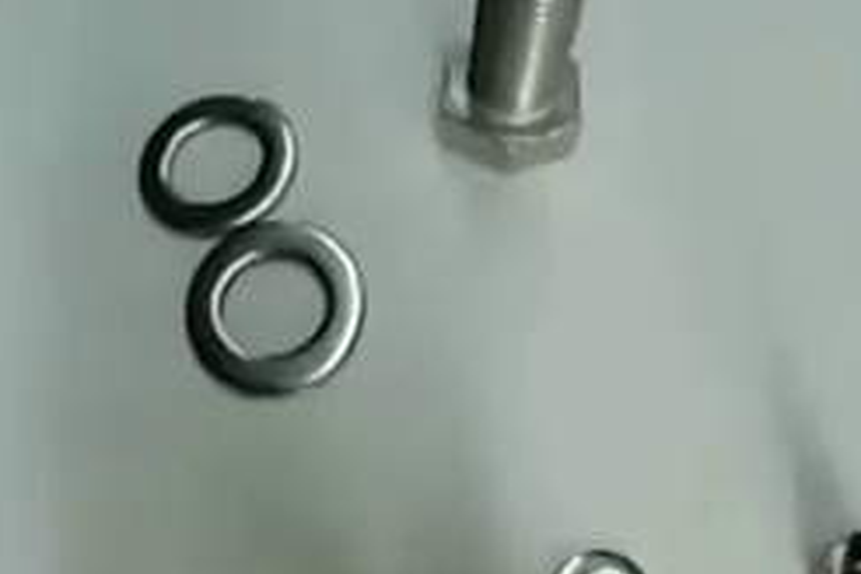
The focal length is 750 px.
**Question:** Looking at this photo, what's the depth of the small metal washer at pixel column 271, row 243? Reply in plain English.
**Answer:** The camera is 14.9 cm from the small metal washer at pixel column 271, row 243.

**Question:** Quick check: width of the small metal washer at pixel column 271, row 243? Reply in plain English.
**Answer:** Somewhere near 3.5 cm.

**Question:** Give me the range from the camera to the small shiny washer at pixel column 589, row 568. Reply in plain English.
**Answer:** The small shiny washer at pixel column 589, row 568 sits about 12.8 cm away.

